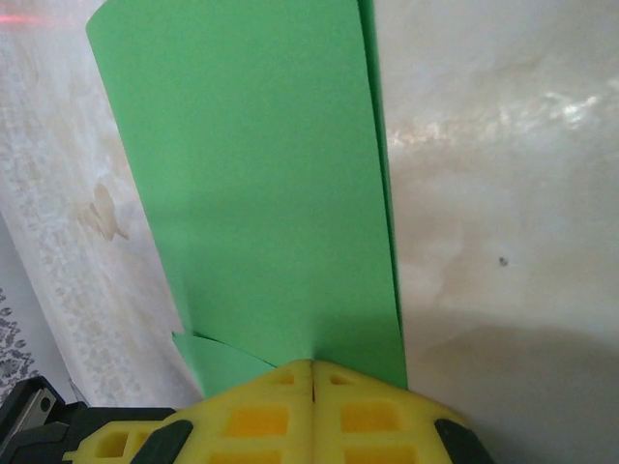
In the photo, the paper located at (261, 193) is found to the left of the gripper.
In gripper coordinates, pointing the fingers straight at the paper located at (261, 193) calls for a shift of 0.01 meters to the left and 0.04 meters up.
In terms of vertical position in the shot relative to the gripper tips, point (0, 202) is further up.
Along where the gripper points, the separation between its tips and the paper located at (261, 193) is 0.01 meters.
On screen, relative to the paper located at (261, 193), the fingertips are lower.
